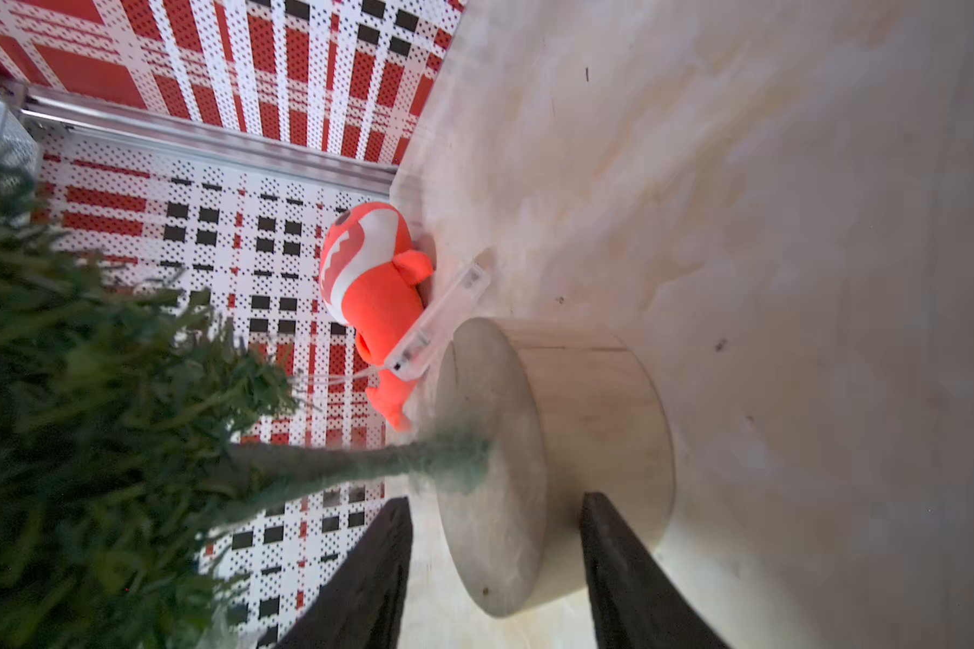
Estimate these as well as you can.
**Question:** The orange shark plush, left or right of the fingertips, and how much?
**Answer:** Maybe 11.9 cm to the left.

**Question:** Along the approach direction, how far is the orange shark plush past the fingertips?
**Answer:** Estimated 27.2 cm.

